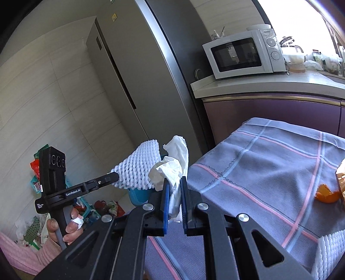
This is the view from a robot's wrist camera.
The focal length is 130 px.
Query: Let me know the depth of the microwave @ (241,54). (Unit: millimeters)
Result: 539 millimeters
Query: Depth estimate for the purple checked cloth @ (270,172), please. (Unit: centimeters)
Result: 18.1 centimeters
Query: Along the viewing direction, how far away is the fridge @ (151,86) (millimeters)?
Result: 732 millimeters
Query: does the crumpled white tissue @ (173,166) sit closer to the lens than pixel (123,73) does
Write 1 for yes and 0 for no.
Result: 1
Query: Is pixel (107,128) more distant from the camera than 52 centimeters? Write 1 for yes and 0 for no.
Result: 1
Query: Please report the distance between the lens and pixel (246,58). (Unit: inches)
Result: 21.1 inches
